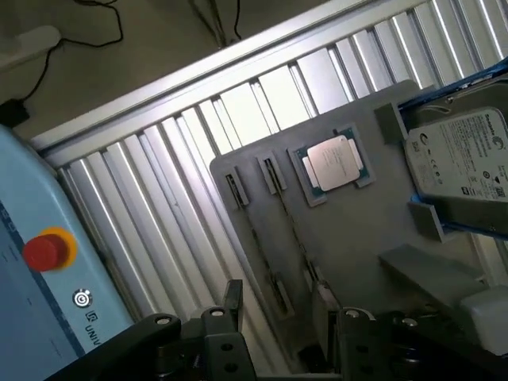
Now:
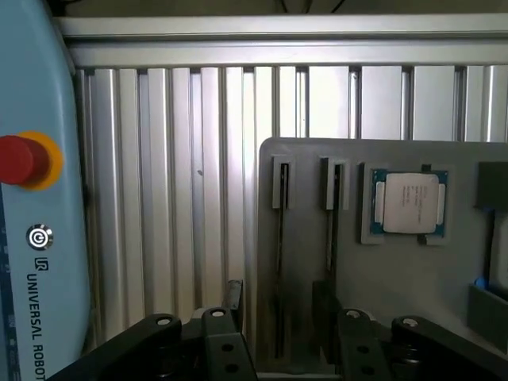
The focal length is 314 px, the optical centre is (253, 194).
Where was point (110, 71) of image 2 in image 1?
[81, 160]
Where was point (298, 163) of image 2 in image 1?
[239, 169]
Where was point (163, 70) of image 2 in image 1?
[117, 143]
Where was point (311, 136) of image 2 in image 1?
[243, 144]
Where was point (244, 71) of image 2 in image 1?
[175, 118]
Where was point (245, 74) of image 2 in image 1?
[177, 119]
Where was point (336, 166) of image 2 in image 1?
[265, 161]
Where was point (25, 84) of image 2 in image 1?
[28, 198]
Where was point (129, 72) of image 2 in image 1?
[94, 155]
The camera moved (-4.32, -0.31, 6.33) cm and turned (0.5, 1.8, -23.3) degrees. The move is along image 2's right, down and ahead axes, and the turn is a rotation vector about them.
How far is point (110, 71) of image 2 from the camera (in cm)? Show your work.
In image 1: (81, 160)
Lens distortion: small
Corrected for the turn = (81, 160) rotated by (-0.5, -1.8, 23.3) degrees = (96, 94)
Parallax in y = 94 - 71 = 23 px
Pixels from centre = 94 - 194 = -100 px
Depth = (focal length * move down - pixels from centre * move ahead) / parallax = (314 * (-0.31) - (-100) * 6.33) / 23 = (-97.34 - (-633)) / 23 = 535.66 / 23 = 23.3 cm
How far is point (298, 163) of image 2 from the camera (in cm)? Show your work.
In image 1: (239, 169)
Lens distortion: small
Corrected for the turn = (239, 169) rotated by (-0.5, -1.8, 23.3) degrees = (240, 166)
Parallax in x = 240 - 298 = -58 px
Pixels from centre = 240 - 253 = -13 px
Depth = (focal length * move right - pixels from centre * move ahead) / parallax = (314 * (-4.32) - (-13) * 6.33) / (-58) = (-1356.48 - (-82.29)) / (-58) = -1274.19 / (-58) = 22.0 cm
